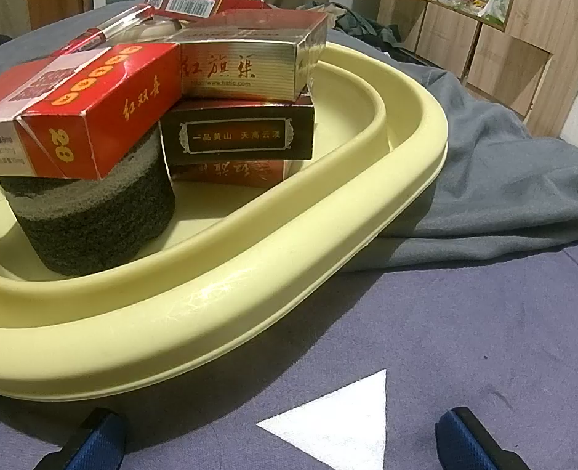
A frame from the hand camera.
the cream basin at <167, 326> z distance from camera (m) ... 0.075
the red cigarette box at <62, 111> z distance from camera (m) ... 0.087
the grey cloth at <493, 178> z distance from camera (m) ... 0.164
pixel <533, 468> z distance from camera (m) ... 0.084
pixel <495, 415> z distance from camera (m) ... 0.099
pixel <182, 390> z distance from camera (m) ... 0.105
